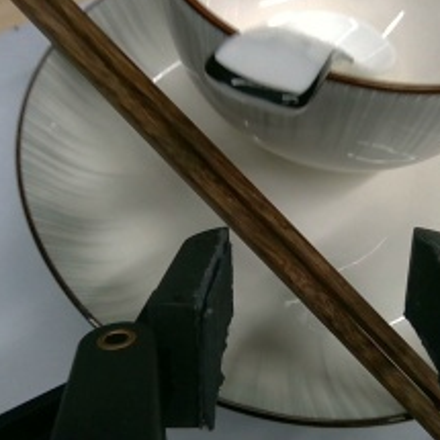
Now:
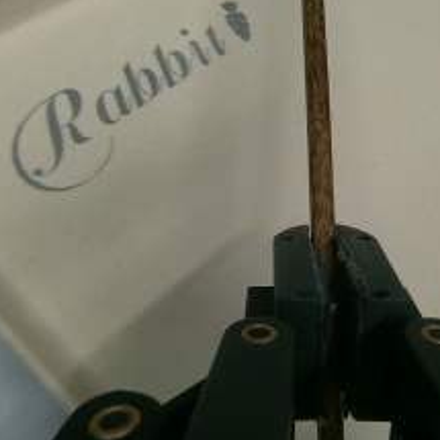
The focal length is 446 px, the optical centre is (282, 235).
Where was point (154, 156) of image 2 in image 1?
out of view
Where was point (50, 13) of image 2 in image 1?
out of view
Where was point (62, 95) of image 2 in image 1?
out of view
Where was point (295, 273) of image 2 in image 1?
on the gripper
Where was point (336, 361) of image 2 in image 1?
on the gripper
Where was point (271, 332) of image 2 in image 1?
on the gripper
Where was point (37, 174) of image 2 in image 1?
out of view
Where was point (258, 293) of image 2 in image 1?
on the gripper
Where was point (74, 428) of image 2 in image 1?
on the gripper
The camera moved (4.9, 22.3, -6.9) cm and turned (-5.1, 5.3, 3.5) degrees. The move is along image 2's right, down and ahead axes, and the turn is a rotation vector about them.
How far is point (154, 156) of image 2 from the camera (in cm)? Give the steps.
Same point in image 1: out of view, so can't triangulate
Depth by eye ≈ 14.6 cm
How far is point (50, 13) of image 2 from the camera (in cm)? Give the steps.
Same point in image 1: out of view, so can't triangulate
Depth by eye ≈ 15.8 cm
